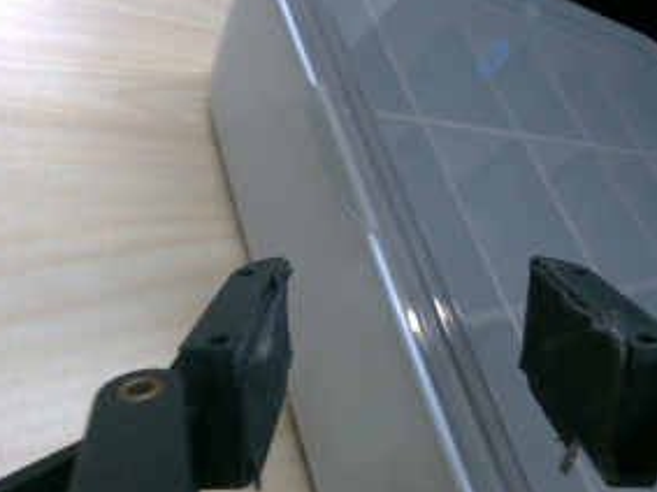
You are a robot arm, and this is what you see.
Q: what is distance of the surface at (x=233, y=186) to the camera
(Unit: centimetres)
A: 19.5 centimetres from the camera.
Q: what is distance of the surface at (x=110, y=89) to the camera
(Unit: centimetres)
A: 20.1 centimetres from the camera.
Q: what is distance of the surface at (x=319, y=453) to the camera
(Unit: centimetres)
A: 15.2 centimetres from the camera.
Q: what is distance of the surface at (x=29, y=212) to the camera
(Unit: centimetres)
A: 16.4 centimetres from the camera.
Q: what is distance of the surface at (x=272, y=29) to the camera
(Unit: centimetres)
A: 15.2 centimetres from the camera.
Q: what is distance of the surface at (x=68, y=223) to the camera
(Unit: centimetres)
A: 16.8 centimetres from the camera.
